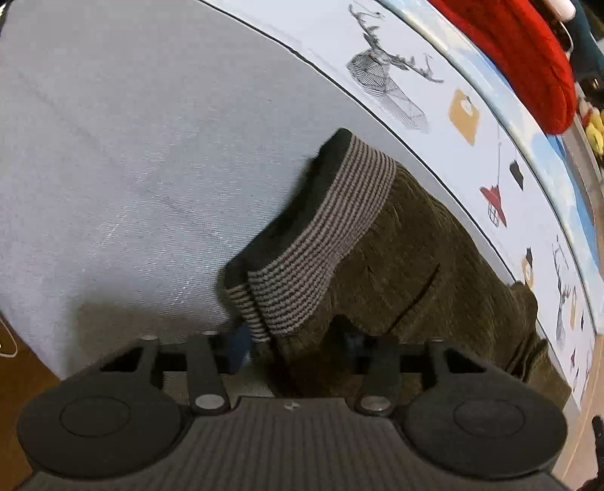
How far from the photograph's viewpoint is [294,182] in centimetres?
20.9

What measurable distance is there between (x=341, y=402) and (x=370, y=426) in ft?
0.035

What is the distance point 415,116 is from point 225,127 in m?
0.229

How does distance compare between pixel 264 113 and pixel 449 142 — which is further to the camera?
pixel 449 142

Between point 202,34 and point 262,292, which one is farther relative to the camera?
point 202,34

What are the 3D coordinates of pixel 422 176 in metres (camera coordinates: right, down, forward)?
(0.135, -0.078, 0.270)

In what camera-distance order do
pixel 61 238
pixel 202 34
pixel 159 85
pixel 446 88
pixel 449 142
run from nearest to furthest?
1. pixel 61 238
2. pixel 159 85
3. pixel 202 34
4. pixel 449 142
5. pixel 446 88

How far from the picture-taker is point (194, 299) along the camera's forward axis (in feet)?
0.547

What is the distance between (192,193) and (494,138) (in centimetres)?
50.1

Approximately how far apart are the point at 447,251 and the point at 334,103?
6.70 inches

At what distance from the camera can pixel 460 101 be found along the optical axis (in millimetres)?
359

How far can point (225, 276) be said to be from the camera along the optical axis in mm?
171

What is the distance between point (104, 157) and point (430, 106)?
376 millimetres

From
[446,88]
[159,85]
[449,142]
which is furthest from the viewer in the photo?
[446,88]

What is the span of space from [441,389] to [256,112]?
223 mm

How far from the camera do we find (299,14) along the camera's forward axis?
0.860 ft

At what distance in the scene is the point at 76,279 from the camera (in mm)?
138

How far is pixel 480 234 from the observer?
0.969ft

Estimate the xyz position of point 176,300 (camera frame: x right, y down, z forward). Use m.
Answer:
(-0.074, 0.031, 0.162)

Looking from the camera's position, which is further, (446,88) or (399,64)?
(446,88)

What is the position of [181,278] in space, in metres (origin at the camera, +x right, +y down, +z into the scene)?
(-0.072, 0.018, 0.166)

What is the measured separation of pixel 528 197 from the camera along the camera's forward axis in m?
0.402

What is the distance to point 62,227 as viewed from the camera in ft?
0.454
